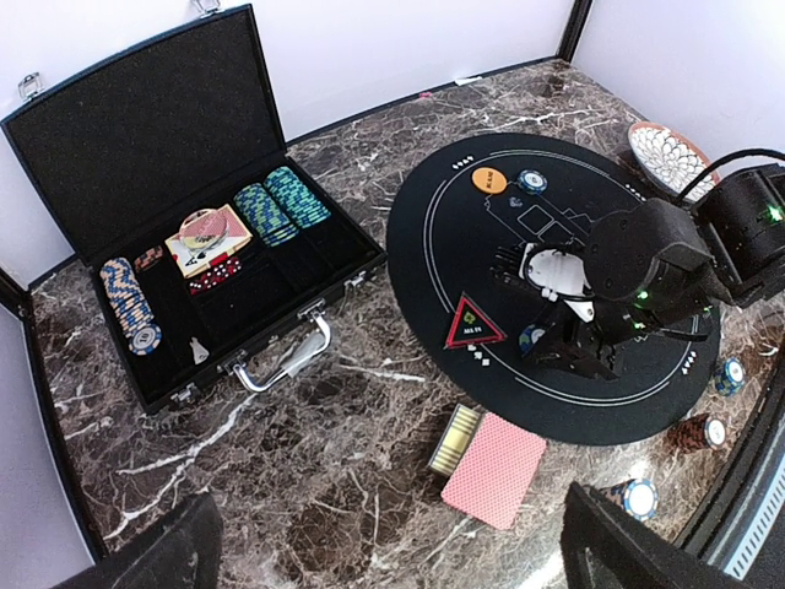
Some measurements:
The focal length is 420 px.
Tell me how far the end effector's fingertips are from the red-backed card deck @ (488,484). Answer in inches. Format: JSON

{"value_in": 10.7}

